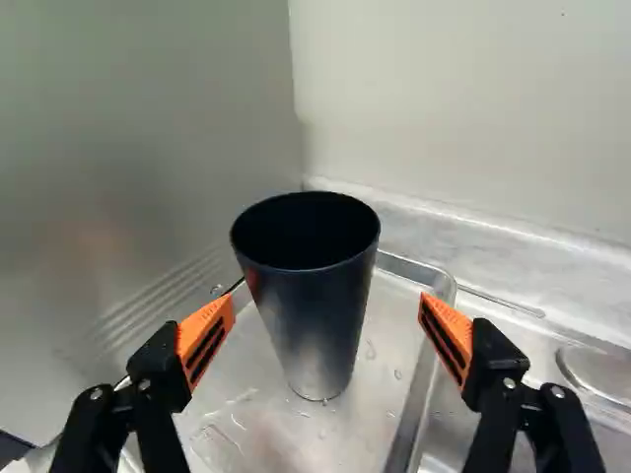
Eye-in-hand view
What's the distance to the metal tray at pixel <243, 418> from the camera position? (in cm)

20.2

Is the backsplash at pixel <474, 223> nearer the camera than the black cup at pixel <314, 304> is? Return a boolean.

false

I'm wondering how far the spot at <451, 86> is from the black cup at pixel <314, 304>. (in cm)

28.0

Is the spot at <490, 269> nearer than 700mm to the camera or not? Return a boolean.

true

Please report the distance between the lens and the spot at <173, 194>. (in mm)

193

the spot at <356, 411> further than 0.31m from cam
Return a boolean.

false

